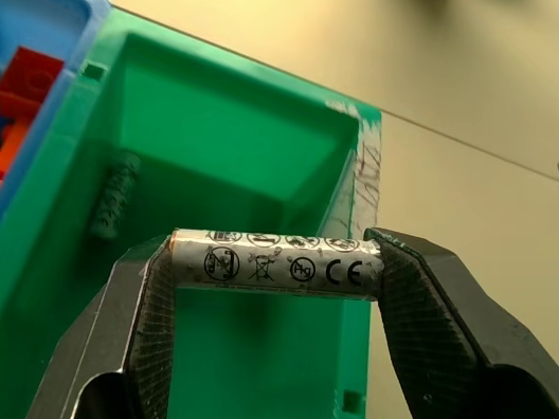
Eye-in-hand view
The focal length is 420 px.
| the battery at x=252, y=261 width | 12 millimetres |
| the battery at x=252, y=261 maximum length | 45 millimetres |
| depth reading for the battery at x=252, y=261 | 92 millimetres |
